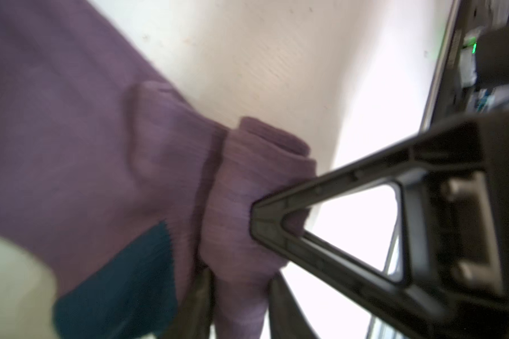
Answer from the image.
> Where along the depth axis is the sock at (249, 266), counting from the camera? (Unit: centimetres) Use a full sentence.
From the lens, the sock at (249, 266) is about 8.4 cm away.
> lateral offset of the sock at (249, 266) from the gripper fingers? (Unit: centimetres) Use a full sentence.
I need to move sideways to line up with the sock at (249, 266), and the move is 0.5 cm to the right.
> Looking through the wrist camera, do I go up or down to face the sock at (249, 266) head-on? Use a full sentence.
To aim directly at the sock at (249, 266), the end effector must shift, in its own camera frame, up.
